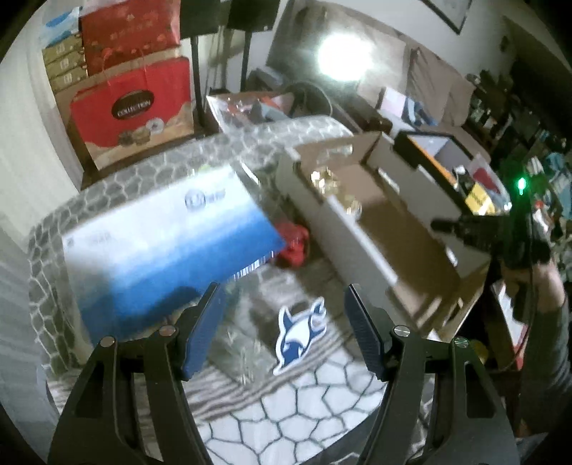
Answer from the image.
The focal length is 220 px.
Pixel (298, 309) lies at roughly 196 millimeters from the camera.
Along the camera's viewing axis, pixel (235, 384) is 150 millimeters out.
Along the camera's viewing axis, pixel (172, 200) is 162 millimeters out.
In the depth comparison of pixel (235, 273) and pixel (432, 240), the closer one is pixel (235, 273).
Of pixel (191, 260) and pixel (435, 344), the camera is farther from pixel (191, 260).
